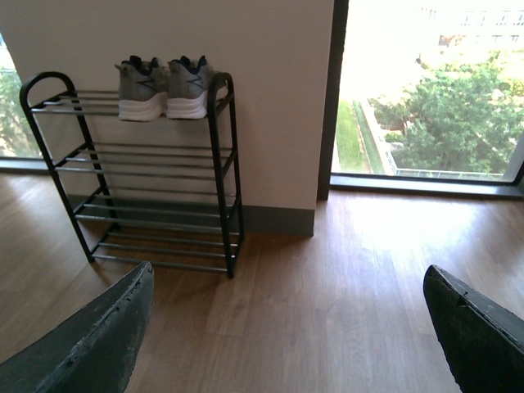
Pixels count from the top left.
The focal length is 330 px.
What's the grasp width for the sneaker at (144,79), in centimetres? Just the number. 10.4
